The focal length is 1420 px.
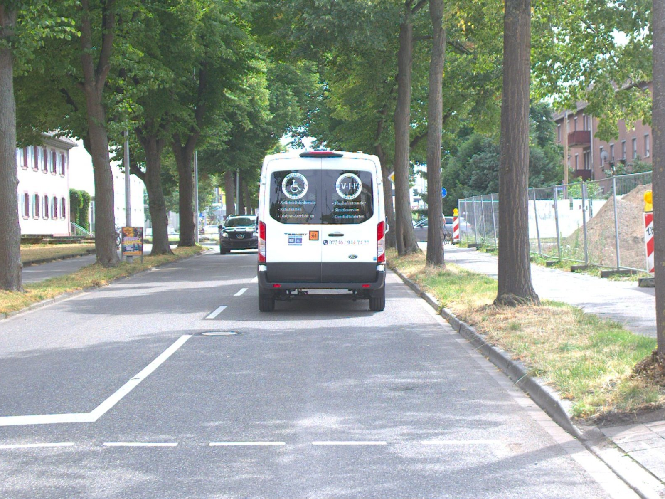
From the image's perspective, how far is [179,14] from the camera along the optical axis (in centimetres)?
4243

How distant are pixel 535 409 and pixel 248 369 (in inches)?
154

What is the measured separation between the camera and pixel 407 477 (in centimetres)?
844

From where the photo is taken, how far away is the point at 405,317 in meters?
21.5

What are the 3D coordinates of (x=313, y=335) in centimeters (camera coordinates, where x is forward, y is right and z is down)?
(1819, -24, 109)

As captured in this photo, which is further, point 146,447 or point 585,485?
point 146,447

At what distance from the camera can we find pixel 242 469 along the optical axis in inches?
349

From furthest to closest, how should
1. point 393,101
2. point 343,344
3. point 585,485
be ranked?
point 393,101 > point 343,344 > point 585,485

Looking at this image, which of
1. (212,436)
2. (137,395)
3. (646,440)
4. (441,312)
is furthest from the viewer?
(441,312)

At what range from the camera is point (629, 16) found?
18.1m

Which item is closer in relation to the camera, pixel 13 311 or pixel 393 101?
pixel 13 311

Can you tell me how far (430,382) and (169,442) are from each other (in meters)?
4.01

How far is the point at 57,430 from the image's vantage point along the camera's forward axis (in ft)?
34.4

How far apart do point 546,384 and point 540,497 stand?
418 centimetres

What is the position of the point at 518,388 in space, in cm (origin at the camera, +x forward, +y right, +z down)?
(1272, 166, 123)

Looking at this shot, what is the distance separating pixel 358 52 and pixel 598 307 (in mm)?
29130

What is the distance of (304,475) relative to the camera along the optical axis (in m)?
8.63

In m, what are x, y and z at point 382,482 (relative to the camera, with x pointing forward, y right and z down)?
(8.29, 0.29, 1.35)

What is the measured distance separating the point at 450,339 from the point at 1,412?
7.34 meters

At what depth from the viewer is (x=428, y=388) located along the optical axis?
41.8 ft

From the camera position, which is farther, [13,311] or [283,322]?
[13,311]

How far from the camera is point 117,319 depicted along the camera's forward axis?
73.4ft

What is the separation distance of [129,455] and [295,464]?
1.15 metres
